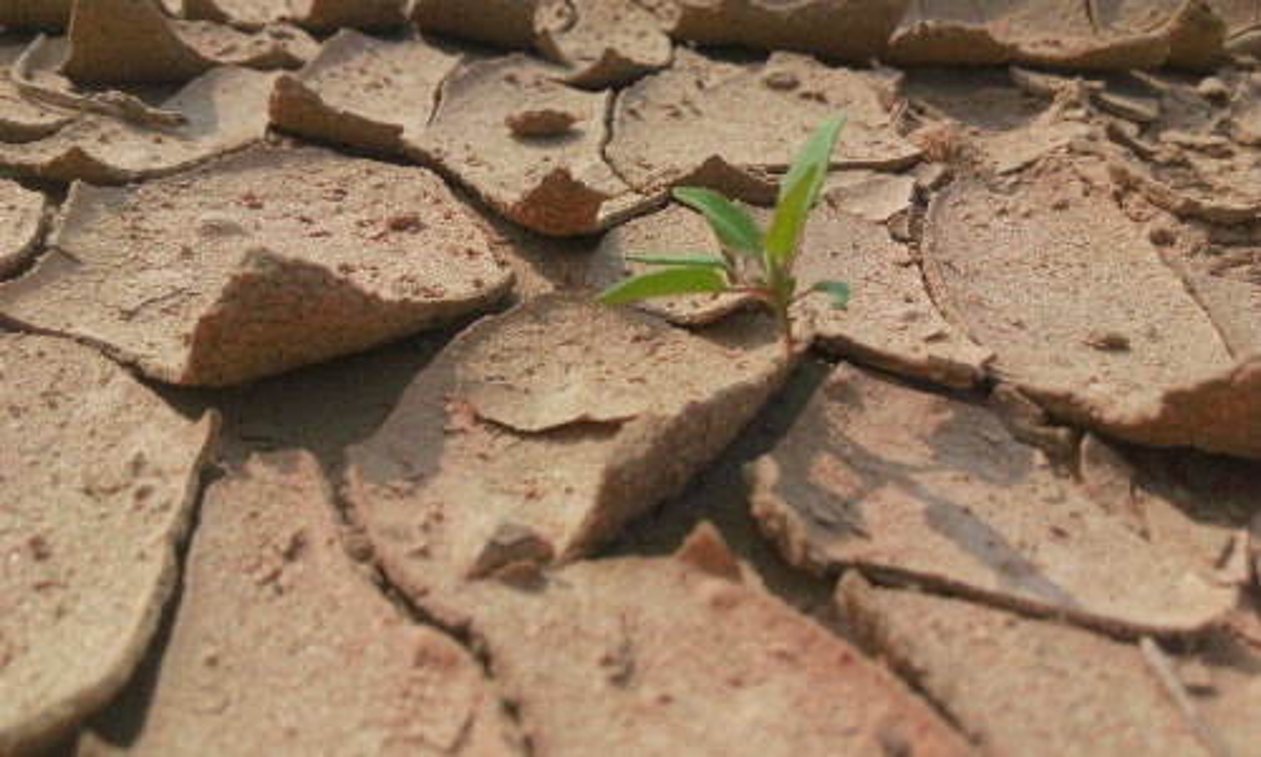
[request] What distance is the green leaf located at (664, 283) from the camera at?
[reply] 30.5 centimeters.
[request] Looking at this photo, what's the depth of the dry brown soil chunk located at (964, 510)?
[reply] 29.5 centimeters.
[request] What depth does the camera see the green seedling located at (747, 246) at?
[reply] 32.5 centimeters.
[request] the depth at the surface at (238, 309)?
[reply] 30.7 centimeters.
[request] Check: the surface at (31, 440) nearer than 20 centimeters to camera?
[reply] No.
